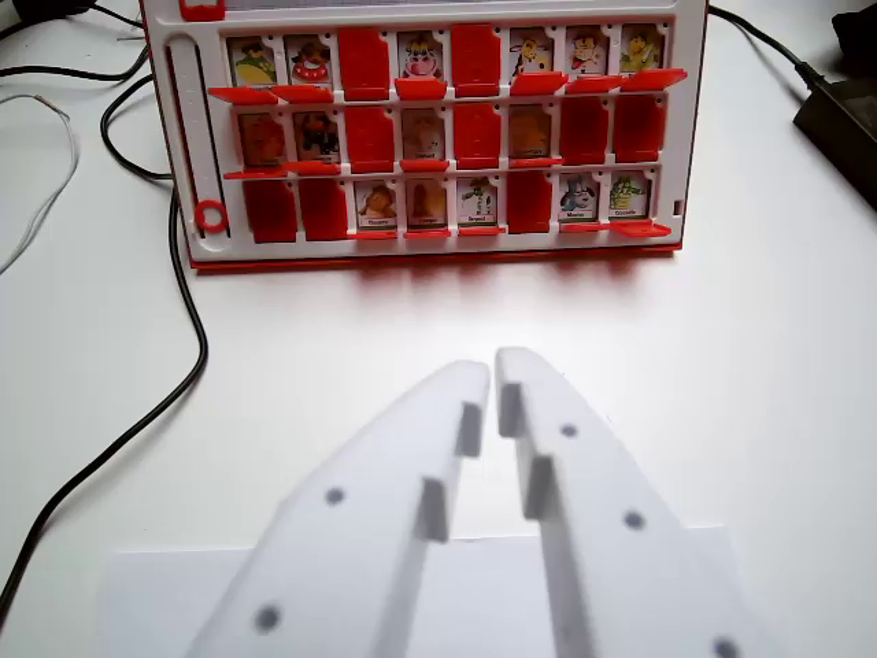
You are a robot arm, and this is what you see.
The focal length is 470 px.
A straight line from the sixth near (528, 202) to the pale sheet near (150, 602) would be 0.282 meters long.
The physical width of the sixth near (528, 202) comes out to 0.026 meters.
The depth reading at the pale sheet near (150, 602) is 0.212 meters.
